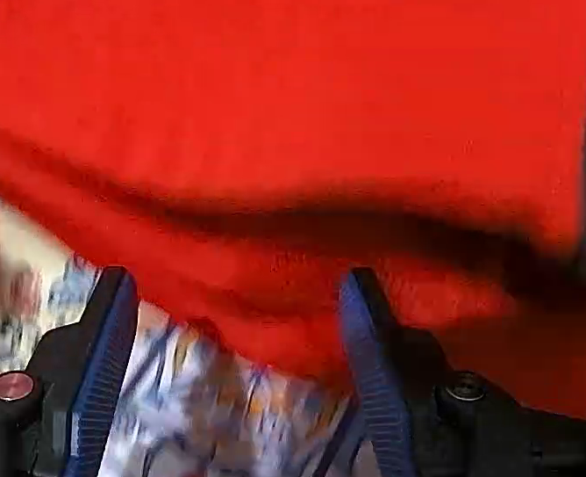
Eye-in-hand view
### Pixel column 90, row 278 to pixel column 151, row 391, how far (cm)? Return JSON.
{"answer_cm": 4.6}

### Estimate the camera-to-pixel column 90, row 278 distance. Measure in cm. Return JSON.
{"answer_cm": 18.1}

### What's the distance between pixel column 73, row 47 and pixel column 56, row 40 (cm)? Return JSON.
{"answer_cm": 0.6}

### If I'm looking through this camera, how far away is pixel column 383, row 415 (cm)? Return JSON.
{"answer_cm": 9.0}

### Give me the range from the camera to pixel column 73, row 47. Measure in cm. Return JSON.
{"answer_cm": 13.8}

